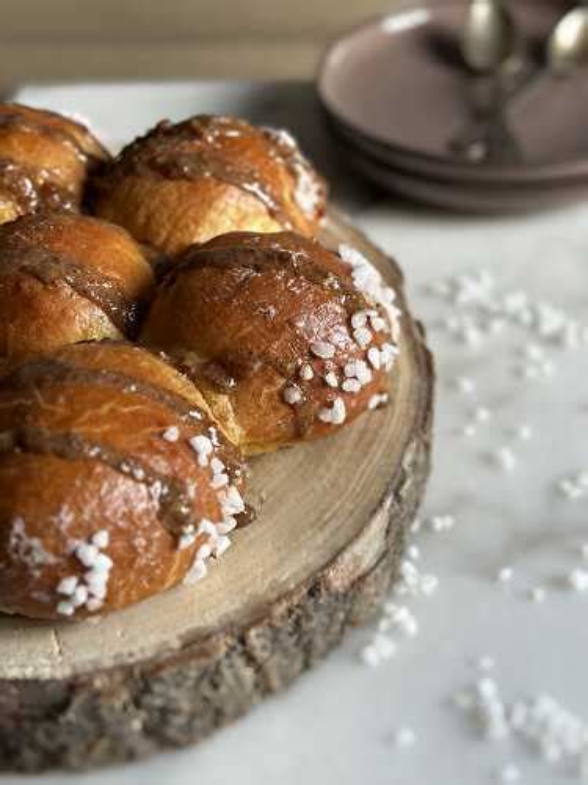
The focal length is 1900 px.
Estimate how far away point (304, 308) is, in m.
0.644
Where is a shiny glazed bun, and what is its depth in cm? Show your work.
Location: (276, 333)
Opposite edges: (157, 292), (386, 371)
Size in the image = sqrt((386 - 157)^2 + (371 - 292)^2) = 242 px
True size ≈ 8.2 cm
Depth = focal length * true size / size in the image = 1900 * 8.2 / 242 = 64.4 cm
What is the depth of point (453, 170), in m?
0.865
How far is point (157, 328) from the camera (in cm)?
64.5
